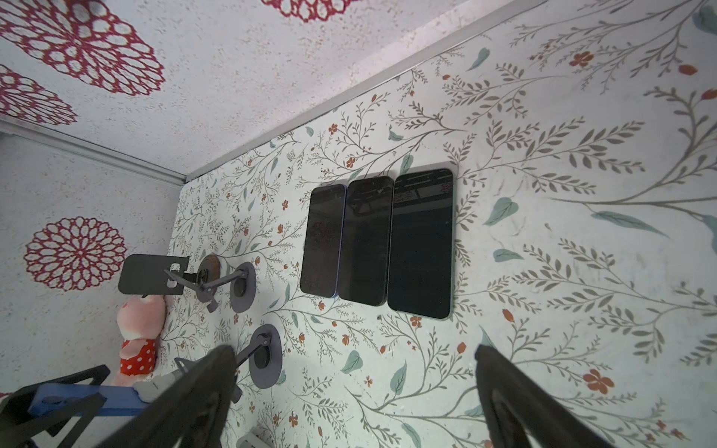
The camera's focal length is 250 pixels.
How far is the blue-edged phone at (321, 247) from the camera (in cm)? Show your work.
Actual size ≈ 14.5 cm
Edges: (317, 294), (327, 186)
Size in the image = √((327 - 317)² + (294 - 186)²) = 108 px
Depth = focal length · actual size / size in the image = 250 · 14.5 / 108 = 33.6 cm
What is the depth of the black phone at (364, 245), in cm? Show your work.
Actual size ≈ 14.6 cm
Edges: (360, 302), (369, 178)
Size in the image = √((369 - 360)² + (302 - 178)²) = 124 px
Depth = focal length · actual size / size in the image = 250 · 14.6 / 124 = 29.4 cm
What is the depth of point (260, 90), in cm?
45.7
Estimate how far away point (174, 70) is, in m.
0.420
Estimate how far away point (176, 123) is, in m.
0.552
